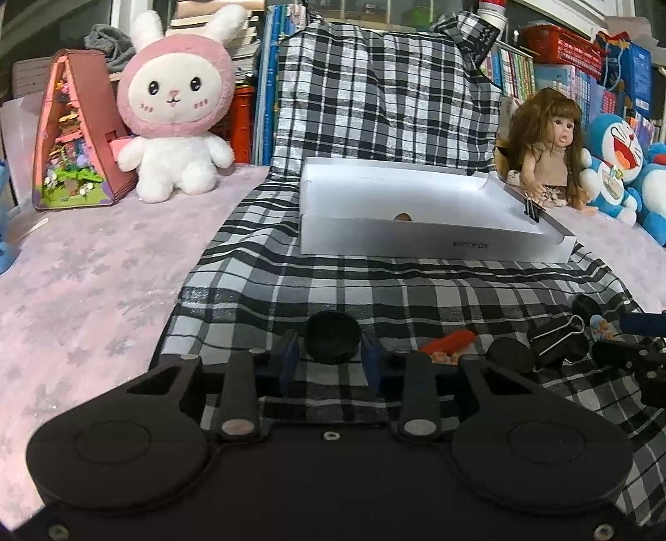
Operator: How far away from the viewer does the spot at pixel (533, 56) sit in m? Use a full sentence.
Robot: The photo places the spot at pixel (533, 56) at a depth of 0.516 metres.
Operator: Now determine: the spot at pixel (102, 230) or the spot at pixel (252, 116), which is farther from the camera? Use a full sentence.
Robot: Of the spot at pixel (102, 230) and the spot at pixel (252, 116), the one sitting further away is the spot at pixel (252, 116).
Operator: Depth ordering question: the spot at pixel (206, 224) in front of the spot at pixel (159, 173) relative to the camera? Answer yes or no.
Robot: yes
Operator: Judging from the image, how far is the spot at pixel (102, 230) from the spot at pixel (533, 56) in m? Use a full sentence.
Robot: Taking depth into account, the spot at pixel (102, 230) and the spot at pixel (533, 56) are 0.931 metres apart.
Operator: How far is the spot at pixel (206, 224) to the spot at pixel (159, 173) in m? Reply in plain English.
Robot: Straight-line distance, the spot at pixel (206, 224) to the spot at pixel (159, 173): 0.143 metres.
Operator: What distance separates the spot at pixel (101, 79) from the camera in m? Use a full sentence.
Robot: From where the picture was taken, the spot at pixel (101, 79) is about 0.321 metres away.
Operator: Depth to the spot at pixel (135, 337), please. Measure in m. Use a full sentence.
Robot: The spot at pixel (135, 337) appears at a camera distance of 0.168 metres.
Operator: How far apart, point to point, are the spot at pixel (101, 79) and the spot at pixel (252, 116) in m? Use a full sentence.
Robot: The distance from the spot at pixel (101, 79) to the spot at pixel (252, 116) is 0.275 metres.
